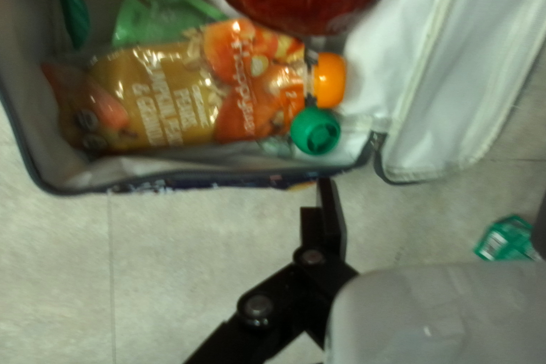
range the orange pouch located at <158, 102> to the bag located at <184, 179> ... 4.6 centimeters
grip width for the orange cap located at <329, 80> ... 1.9 centimeters
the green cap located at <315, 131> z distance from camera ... 23.5 centimeters
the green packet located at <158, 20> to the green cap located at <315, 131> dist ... 11.0 centimeters
